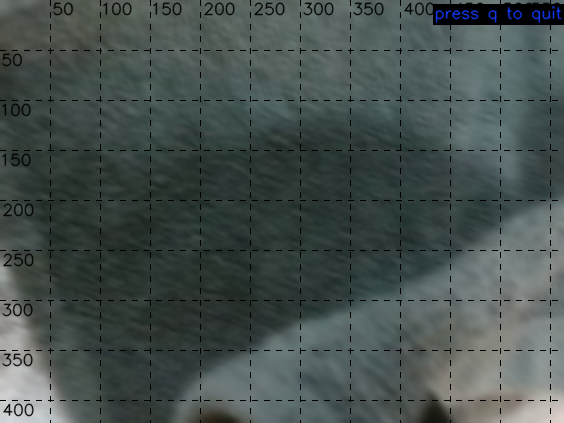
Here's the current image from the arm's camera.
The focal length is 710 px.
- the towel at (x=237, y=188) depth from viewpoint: 159 millimetres
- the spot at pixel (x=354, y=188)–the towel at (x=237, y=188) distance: 32 millimetres
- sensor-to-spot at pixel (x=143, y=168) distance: 147 millimetres
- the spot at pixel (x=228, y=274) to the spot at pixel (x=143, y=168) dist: 31 millimetres
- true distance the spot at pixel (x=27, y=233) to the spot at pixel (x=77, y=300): 17 millimetres
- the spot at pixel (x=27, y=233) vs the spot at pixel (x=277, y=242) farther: the spot at pixel (x=277, y=242)
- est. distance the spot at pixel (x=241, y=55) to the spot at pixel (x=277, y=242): 43 millimetres
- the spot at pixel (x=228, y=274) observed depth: 161 millimetres
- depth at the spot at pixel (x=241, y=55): 155 millimetres
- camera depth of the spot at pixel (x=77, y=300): 146 millimetres
